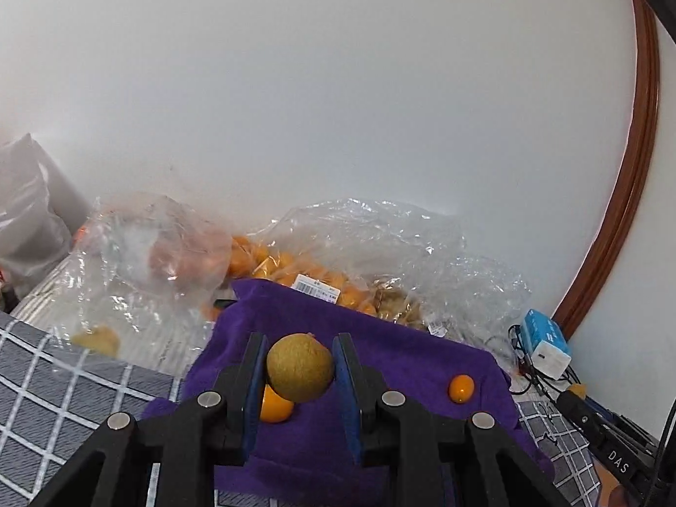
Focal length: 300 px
Width-wise, the brown fruit comes in at 1.0 inches.
The camera sees the brown fruit at a depth of 4.0 inches.
